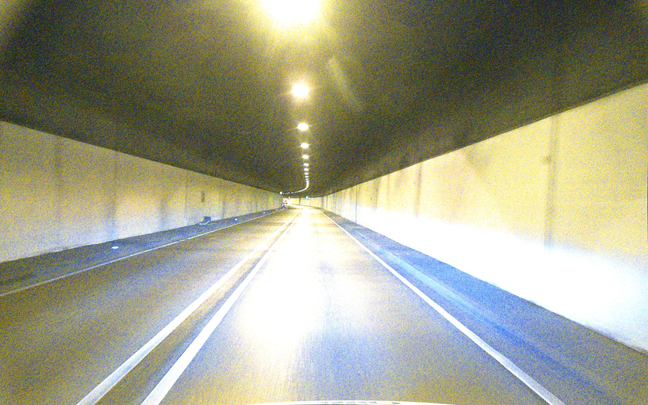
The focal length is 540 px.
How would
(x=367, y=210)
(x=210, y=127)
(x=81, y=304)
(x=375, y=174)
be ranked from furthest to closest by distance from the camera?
(x=367, y=210) > (x=375, y=174) > (x=210, y=127) > (x=81, y=304)

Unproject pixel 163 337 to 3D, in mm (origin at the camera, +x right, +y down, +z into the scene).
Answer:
(-1903, 1511, 6245)

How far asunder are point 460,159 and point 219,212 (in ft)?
87.9

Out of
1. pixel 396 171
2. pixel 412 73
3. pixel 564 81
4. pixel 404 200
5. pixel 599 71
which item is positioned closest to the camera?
pixel 599 71

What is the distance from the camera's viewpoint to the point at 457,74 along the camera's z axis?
43.2 feet

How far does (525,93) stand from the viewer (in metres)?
8.87

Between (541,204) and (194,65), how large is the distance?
31.5ft

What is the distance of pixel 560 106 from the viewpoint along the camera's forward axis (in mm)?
7527

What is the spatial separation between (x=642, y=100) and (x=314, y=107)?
14.8 m

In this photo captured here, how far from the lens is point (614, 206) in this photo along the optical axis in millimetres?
6128

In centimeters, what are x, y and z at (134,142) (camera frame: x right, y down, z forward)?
(-669, -186, 1873)

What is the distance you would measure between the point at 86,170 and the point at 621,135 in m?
13.3

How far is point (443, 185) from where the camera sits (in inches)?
557

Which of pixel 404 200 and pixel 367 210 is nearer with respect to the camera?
pixel 404 200

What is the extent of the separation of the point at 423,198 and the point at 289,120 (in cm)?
857

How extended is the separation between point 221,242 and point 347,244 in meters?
4.90

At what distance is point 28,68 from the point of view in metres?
11.6

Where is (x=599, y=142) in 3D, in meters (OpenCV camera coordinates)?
(3.23, -0.65, 6.52)

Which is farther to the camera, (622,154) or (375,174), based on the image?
(375,174)

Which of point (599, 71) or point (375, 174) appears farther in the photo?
point (375, 174)

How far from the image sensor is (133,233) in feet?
62.7

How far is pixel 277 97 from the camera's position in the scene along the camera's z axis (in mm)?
18179

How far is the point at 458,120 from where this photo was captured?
12.9m
